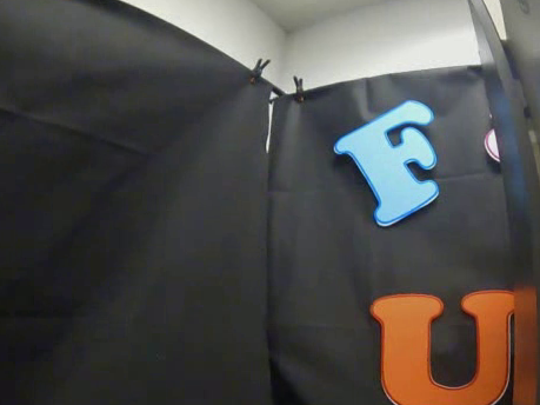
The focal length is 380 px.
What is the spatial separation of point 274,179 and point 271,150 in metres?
0.11

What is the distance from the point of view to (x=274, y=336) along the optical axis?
2.497 feet

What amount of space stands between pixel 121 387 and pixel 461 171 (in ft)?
2.87

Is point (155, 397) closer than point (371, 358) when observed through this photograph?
Yes

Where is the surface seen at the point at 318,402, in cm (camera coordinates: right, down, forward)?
(8.3, 47.0, 68.1)

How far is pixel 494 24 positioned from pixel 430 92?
0.58m

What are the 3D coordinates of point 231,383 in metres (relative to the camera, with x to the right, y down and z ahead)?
(-0.094, 0.390, 0.659)

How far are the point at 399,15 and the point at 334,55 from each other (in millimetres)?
386

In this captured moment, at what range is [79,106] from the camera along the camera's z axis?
618 millimetres

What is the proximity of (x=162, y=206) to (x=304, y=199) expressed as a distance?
34.8cm

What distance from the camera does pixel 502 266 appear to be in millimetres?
671

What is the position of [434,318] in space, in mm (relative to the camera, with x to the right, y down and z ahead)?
(339, 270, 690)

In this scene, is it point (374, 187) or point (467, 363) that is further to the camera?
point (374, 187)

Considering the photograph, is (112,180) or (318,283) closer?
(112,180)

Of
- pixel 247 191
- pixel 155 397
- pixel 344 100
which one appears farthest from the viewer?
pixel 344 100

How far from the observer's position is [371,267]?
80.2 cm

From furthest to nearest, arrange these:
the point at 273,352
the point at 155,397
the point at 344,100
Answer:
the point at 344,100, the point at 273,352, the point at 155,397

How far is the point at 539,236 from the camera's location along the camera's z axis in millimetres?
252

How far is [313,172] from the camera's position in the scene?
94.5 cm

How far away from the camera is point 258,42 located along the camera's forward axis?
5.521 feet

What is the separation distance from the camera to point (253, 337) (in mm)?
729

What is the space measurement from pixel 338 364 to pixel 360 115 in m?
0.72

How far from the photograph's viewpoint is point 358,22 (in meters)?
1.64
